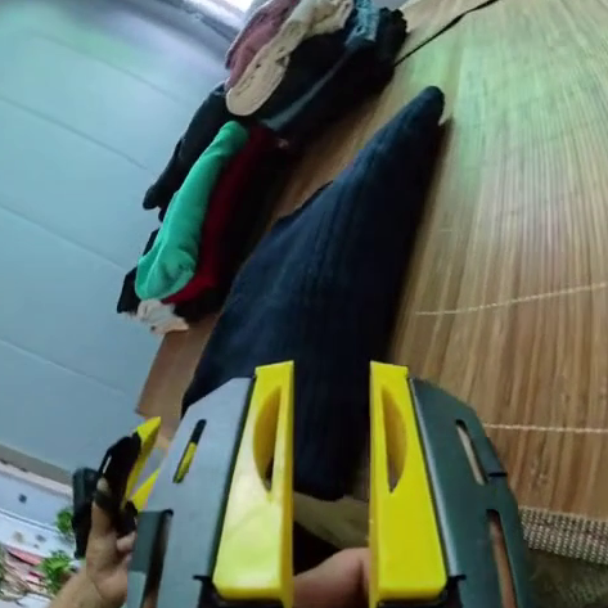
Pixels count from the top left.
Input: Depth comparison between the point at column 341, row 142 and the point at column 459, row 388: which is farther?
Output: Checking the point at column 341, row 142 against the point at column 459, row 388, the farther from the camera turns out to be the point at column 341, row 142.
Input: From where this photo was taken, how far away is the point at column 462, row 543, in inches?
Output: The distance from the camera to the point at column 462, row 543 is 2.2 inches.
Input: By how much does the camera's distance to the point at column 57, row 370 exceed its distance to the point at column 465, row 472, in inches?
Output: The camera's distance to the point at column 57, row 370 is greater than its distance to the point at column 465, row 472 by 48.6 inches.
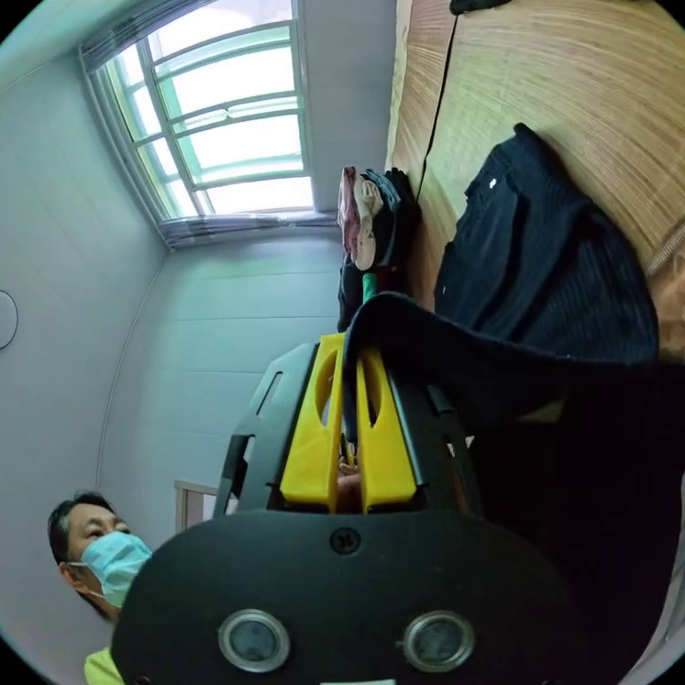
Input: Depth comparison between the point at column 403, row 158 and the point at column 207, row 235: which is farther?
Output: Checking the point at column 403, row 158 against the point at column 207, row 235, the farther from the camera turns out to be the point at column 207, row 235.
Input: From where this photo was taken, how far away is the point at column 354, row 219, in inches?
Output: The distance from the camera to the point at column 354, row 219 is 31.0 inches.
Input: By how much does the camera's distance to the point at column 329, row 168 exceed its distance to the point at column 298, row 419, in inches?
Output: The camera's distance to the point at column 329, row 168 is greater than its distance to the point at column 298, row 419 by 72.4 inches.
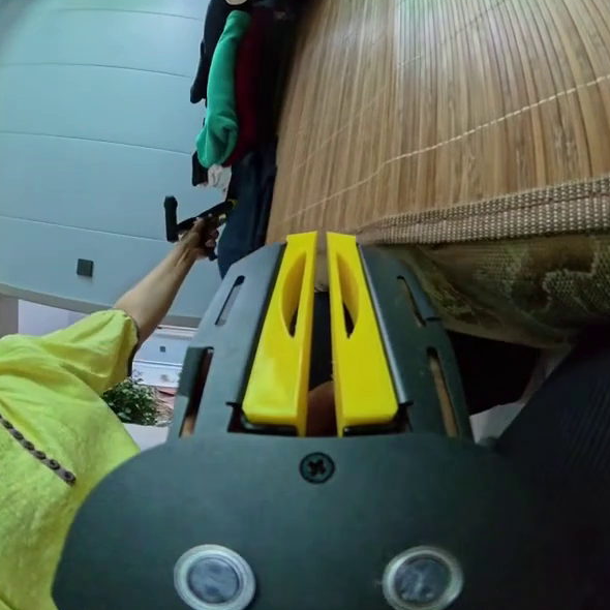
Input: Depth comparison between the point at column 583, row 308 and the point at column 114, row 77: which is farther?
Output: Checking the point at column 583, row 308 against the point at column 114, row 77, the farther from the camera turns out to be the point at column 114, row 77.
Input: From where this photo was taken, how far away is the point at column 268, row 20, in inches?
Output: The distance from the camera to the point at column 268, row 20 is 18.6 inches.
Input: By how much does the camera's distance to the point at column 70, row 230 exceed its distance to the point at column 484, row 34, in inches?
Output: The camera's distance to the point at column 70, row 230 is greater than its distance to the point at column 484, row 34 by 47.5 inches.
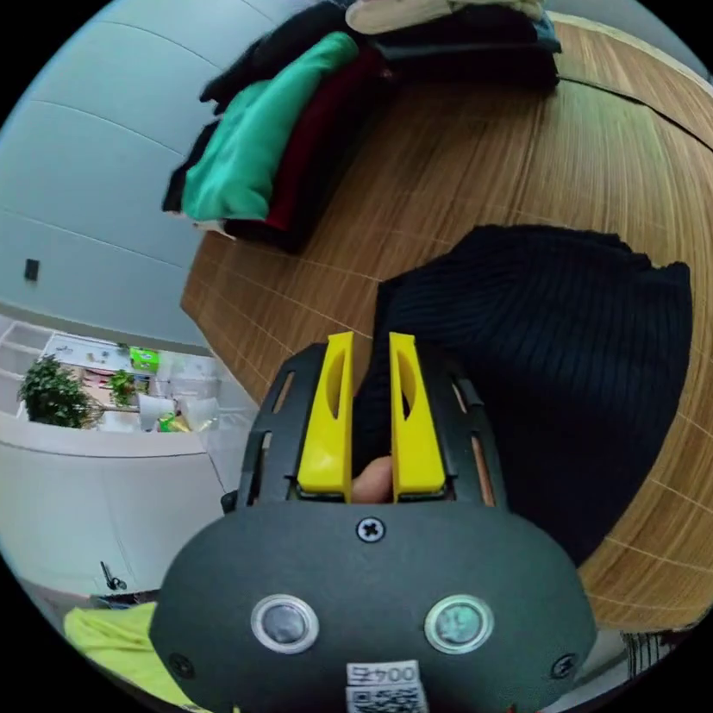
Input: Depth comparison between the point at column 496, row 154 and the point at column 359, row 135: which is farther?
Output: Checking the point at column 496, row 154 against the point at column 359, row 135, the farther from the camera turns out to be the point at column 359, row 135.
Input: From where this photo was taken, how far away is the point at column 377, row 280, in inches?
Output: The distance from the camera to the point at column 377, row 280 is 10.5 inches.
Input: By how much does the camera's distance to the point at column 310, row 259 exceed its distance to the point at column 514, row 165, in inches?
Output: The camera's distance to the point at column 310, row 259 is greater than its distance to the point at column 514, row 165 by 6.2 inches.
